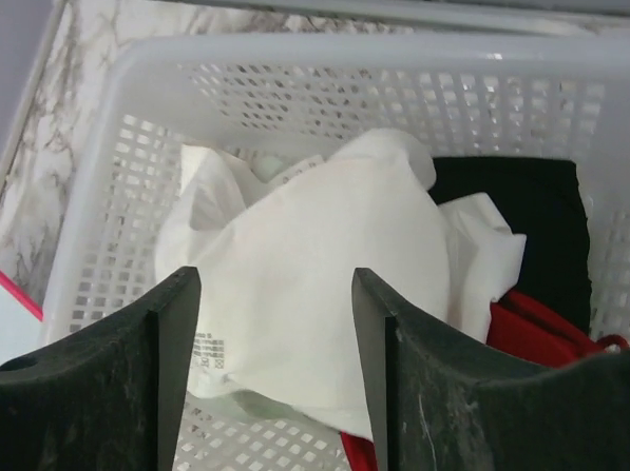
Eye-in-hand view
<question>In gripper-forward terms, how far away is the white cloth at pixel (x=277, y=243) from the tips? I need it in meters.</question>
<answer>Approximately 0.061m</answer>
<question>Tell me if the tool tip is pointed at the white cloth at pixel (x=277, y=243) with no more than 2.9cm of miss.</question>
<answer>Nope</answer>
